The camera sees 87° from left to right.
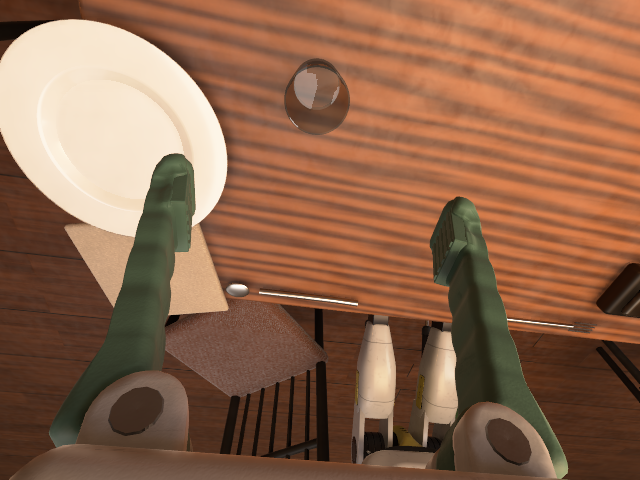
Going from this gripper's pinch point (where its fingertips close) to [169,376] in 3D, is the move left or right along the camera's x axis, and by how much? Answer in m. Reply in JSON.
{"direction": "left", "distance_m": 0.032}

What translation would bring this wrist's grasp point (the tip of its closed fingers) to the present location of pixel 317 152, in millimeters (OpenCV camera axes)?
(-4, -109, 316)

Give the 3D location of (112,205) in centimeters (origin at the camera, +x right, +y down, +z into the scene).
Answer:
(-32.1, -5.3, 52.1)

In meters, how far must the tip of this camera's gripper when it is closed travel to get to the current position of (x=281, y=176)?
0.350

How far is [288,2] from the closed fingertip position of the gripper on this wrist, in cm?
33.7

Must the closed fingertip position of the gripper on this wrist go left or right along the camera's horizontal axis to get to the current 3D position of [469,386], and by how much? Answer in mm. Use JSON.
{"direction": "right", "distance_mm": 43}

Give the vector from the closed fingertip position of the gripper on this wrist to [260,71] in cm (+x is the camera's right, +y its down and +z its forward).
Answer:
(-7.6, -19.7, 25.5)

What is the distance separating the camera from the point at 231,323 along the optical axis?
110.0 centimetres

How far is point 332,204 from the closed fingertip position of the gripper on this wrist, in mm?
367

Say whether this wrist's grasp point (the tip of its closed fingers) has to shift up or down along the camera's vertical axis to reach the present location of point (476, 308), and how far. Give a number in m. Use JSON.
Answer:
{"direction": "down", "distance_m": 0.042}

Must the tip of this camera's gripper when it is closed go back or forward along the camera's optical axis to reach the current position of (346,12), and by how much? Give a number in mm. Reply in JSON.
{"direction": "forward", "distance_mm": 221}

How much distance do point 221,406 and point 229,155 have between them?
7.252ft

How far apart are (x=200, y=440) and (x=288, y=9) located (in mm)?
2877

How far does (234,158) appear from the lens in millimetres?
496

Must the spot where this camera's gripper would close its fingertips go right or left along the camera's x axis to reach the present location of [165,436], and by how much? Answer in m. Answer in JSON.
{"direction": "left", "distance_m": 0.028}

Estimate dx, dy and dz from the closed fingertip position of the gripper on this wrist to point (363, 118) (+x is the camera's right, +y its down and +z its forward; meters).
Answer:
(0.060, -0.149, 0.290)

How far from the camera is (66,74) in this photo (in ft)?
1.373

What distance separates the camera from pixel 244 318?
108.8 cm

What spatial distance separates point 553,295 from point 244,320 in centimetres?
84.0

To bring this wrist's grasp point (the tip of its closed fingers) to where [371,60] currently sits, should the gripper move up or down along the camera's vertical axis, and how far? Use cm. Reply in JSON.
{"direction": "up", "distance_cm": 20.8}
